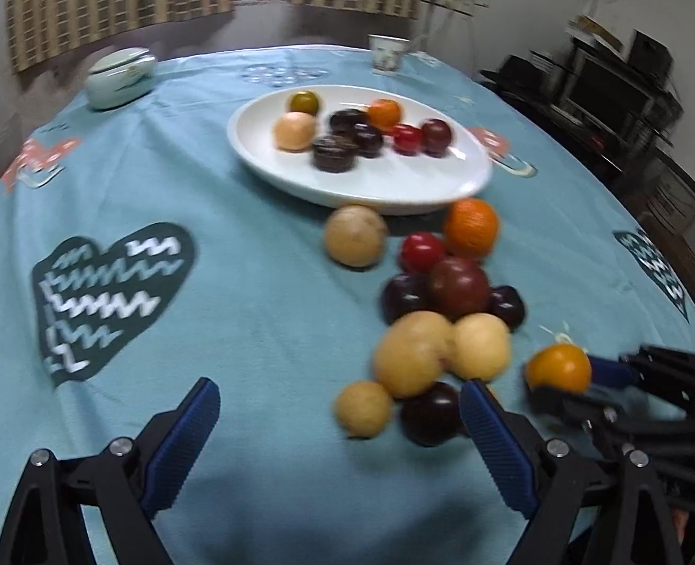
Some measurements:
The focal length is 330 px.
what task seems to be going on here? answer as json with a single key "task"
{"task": "sorting or moving round fruit-like items with grippers"}

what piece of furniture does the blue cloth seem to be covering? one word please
table

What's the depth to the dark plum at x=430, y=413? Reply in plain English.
138 mm from the camera.

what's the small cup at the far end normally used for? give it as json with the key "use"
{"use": "drinking"}

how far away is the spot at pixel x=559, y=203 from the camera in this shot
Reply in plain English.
Roughly 324 mm.

